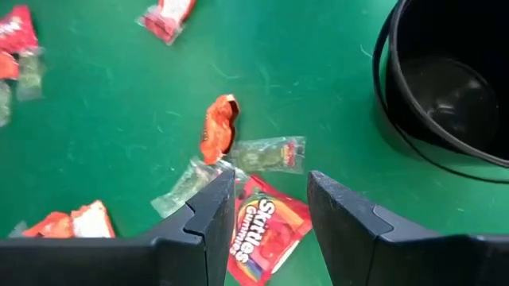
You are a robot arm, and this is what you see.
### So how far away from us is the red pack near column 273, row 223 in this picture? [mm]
About 246 mm.

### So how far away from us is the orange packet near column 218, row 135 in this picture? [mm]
About 266 mm.

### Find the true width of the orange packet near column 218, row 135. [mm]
About 32 mm.

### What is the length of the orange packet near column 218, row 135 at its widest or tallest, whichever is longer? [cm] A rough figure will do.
About 7 cm.

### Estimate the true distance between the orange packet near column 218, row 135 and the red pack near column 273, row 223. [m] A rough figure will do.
About 0.10 m.

